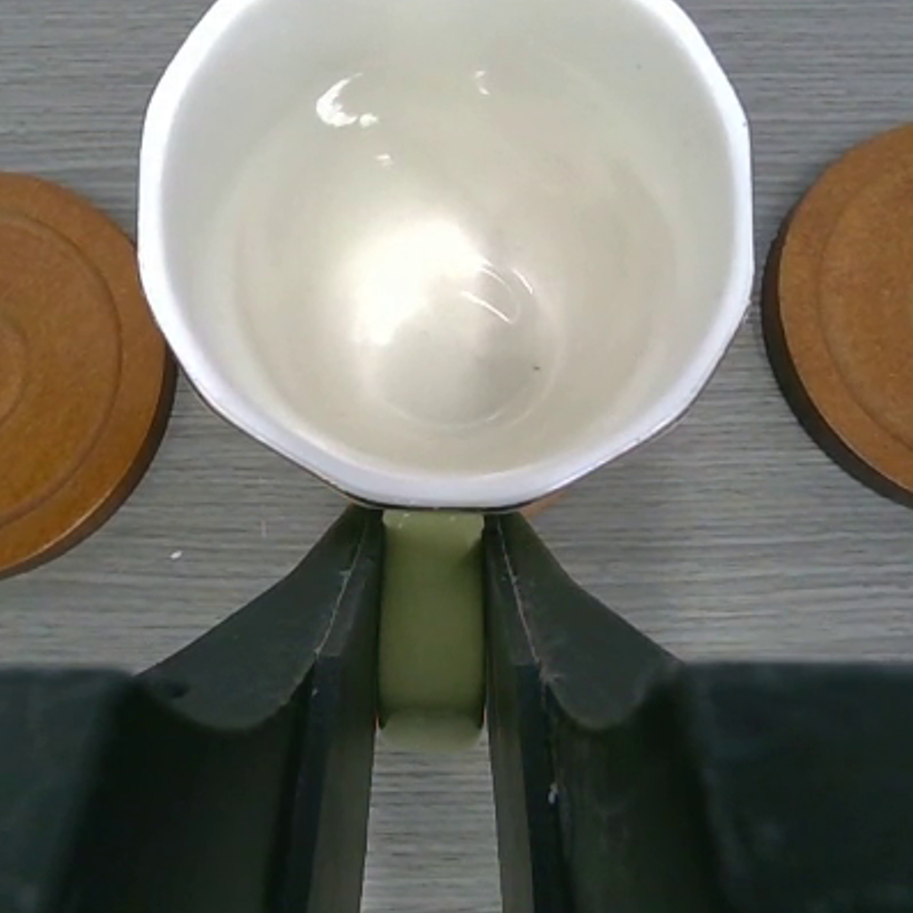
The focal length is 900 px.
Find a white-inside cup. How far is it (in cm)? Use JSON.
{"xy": [443, 200], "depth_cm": 15.3}
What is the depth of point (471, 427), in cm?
15.0
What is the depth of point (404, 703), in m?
0.116
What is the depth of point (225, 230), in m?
0.134
